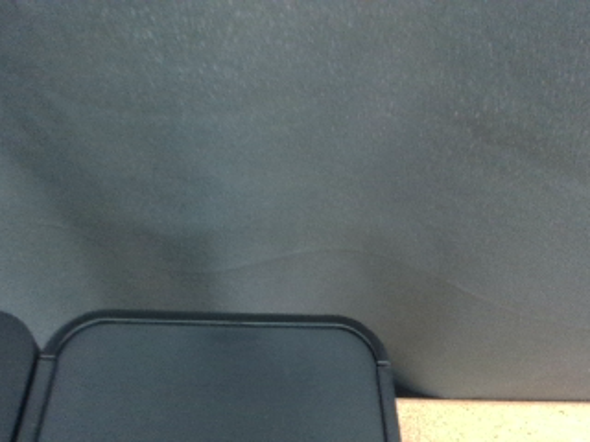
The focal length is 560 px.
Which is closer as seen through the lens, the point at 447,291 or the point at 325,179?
the point at 325,179

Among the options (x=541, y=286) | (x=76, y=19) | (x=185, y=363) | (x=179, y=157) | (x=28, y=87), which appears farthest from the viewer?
(x=541, y=286)

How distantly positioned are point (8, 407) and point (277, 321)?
9.0cm

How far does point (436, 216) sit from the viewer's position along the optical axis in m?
0.31

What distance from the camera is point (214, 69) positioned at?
0.776 feet

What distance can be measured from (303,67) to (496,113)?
0.290 feet

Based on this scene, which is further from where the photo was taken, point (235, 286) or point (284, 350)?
point (235, 286)

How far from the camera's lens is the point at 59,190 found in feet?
0.98

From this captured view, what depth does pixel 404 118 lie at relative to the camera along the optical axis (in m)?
0.26

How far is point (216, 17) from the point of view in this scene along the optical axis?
0.716 feet

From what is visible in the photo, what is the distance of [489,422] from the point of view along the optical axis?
1.679 ft

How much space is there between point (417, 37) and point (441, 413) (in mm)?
384

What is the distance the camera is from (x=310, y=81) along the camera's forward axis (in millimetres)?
245

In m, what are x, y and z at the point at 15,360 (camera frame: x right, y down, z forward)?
(-0.094, 0.045, 0.185)

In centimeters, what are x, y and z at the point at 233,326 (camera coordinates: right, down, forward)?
(-2.5, 3.8, 20.2)

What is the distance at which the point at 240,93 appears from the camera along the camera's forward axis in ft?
0.81

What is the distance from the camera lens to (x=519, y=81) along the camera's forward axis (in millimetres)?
237

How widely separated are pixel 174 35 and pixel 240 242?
0.453ft

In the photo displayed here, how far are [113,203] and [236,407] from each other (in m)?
0.16

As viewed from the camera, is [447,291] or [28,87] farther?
[447,291]

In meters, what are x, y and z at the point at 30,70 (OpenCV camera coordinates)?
(-0.116, -0.063, 0.241)

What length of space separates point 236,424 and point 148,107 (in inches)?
5.64

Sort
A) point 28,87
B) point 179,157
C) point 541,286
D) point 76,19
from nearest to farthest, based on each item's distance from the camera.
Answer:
point 76,19
point 28,87
point 179,157
point 541,286
